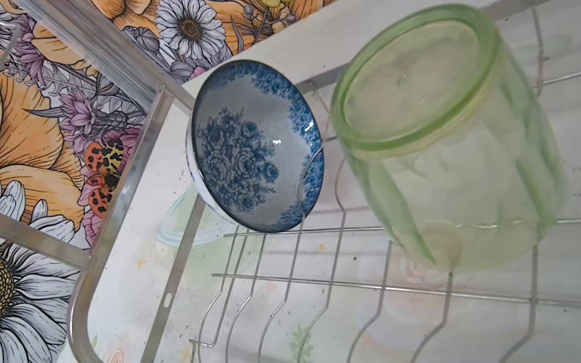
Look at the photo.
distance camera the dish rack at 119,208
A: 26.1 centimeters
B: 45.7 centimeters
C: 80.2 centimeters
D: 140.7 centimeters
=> A
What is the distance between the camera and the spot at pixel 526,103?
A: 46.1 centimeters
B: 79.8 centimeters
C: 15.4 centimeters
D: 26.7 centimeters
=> C
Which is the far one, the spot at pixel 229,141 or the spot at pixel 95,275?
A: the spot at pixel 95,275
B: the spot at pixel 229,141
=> B
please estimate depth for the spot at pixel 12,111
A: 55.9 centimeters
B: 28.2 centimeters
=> A
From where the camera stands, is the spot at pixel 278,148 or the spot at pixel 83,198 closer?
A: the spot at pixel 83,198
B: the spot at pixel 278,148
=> B
